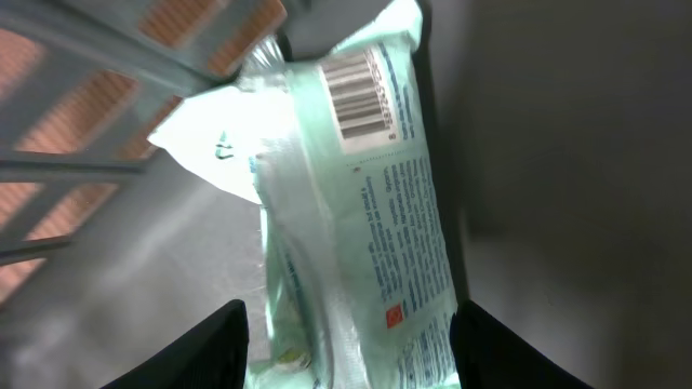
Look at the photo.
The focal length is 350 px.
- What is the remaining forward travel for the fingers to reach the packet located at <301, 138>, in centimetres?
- It's 1.3 centimetres.
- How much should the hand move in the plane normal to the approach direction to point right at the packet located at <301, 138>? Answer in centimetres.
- The gripper should go 1.1 centimetres left and 4.7 centimetres up.
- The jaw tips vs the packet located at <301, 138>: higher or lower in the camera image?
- The jaw tips are lower in the camera image.
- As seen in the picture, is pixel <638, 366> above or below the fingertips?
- In the picture, pixel <638, 366> is below the fingertips.
